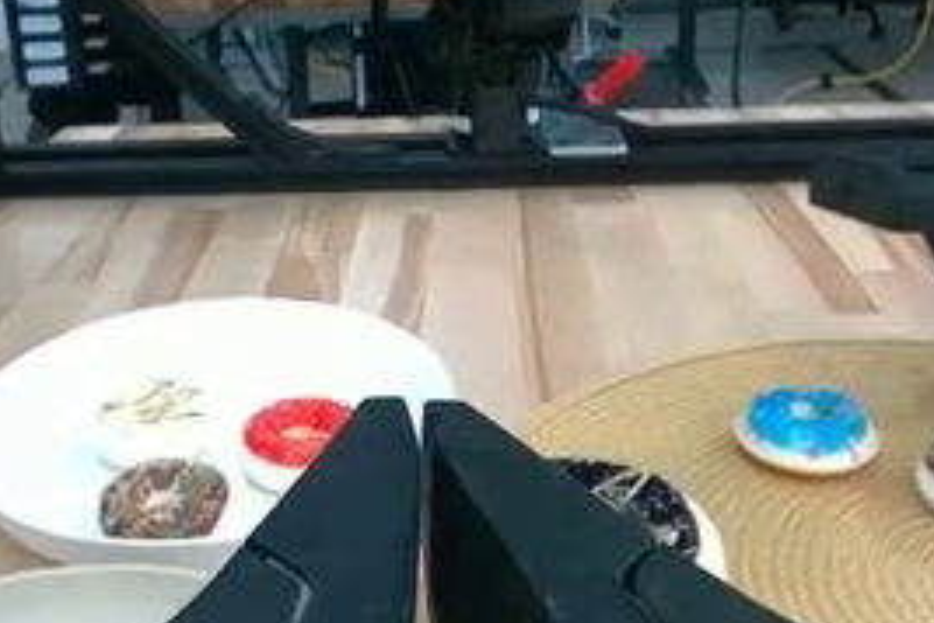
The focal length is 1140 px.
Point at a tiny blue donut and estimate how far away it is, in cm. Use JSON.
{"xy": [802, 428], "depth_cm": 42.2}
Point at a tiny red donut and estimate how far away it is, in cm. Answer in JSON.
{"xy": [299, 425], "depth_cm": 43.6}
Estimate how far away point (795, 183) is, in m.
0.734
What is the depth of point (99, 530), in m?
0.386
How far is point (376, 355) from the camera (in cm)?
49.1
